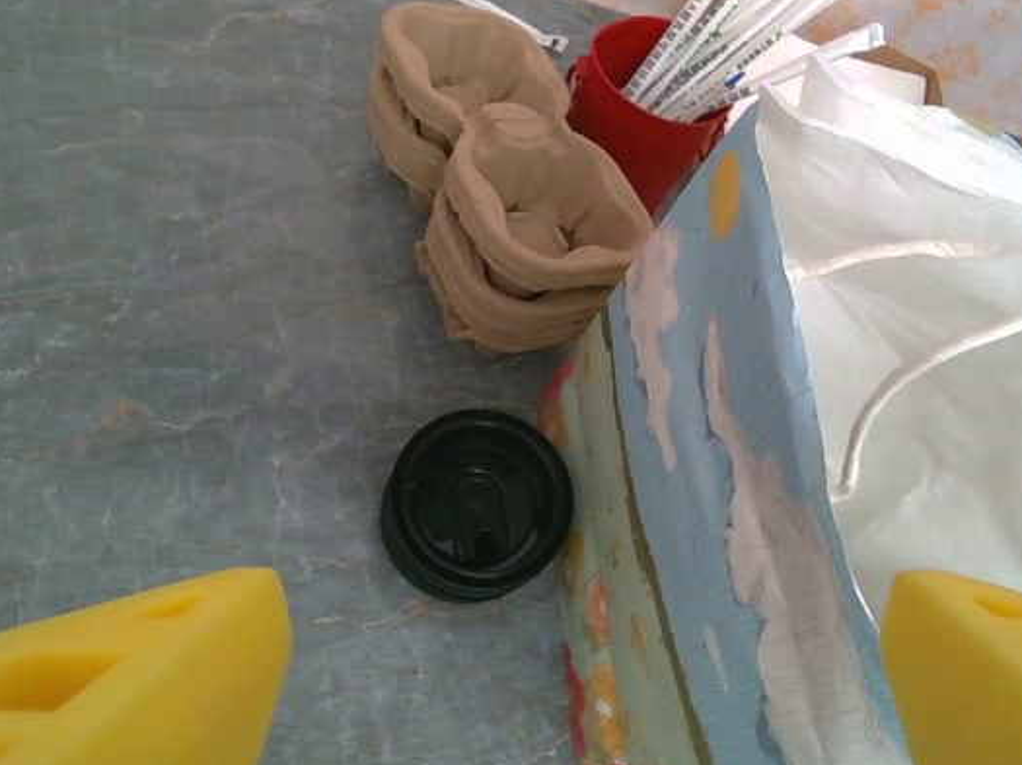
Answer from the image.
A grasp on the black lid requires a jaw opening of about 9.3 centimetres.
The red bucket is at a depth of 47.9 centimetres.
A straight line from the red bucket at [655, 150] to the black lid at [477, 491] would be 23.6 centimetres long.
From the lens, the black lid is about 38.4 centimetres away.
